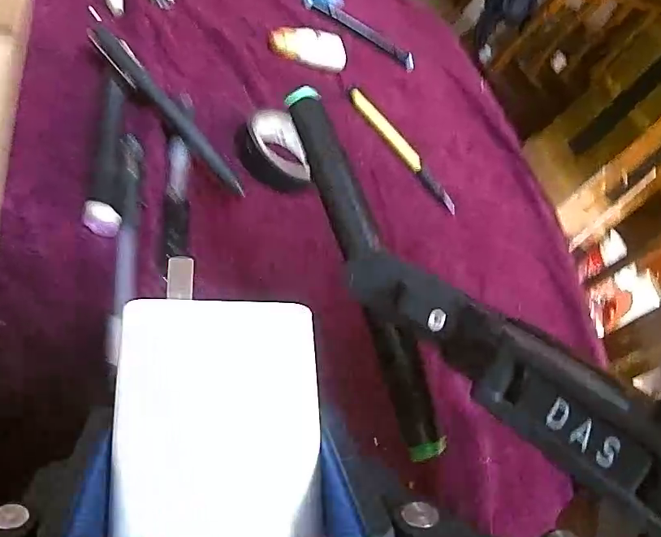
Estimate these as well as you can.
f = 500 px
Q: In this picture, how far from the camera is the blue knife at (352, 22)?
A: The camera is 21.2 inches from the blue knife at (352, 22).
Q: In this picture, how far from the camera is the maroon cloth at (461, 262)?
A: The camera is 15.4 inches from the maroon cloth at (461, 262).
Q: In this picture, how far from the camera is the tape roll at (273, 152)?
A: The camera is 12.6 inches from the tape roll at (273, 152).
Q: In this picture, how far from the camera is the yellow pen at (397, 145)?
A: The camera is 16.8 inches from the yellow pen at (397, 145).
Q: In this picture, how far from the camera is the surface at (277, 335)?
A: The camera is 4.6 inches from the surface at (277, 335).
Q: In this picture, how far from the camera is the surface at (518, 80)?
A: The camera is 127.5 inches from the surface at (518, 80).
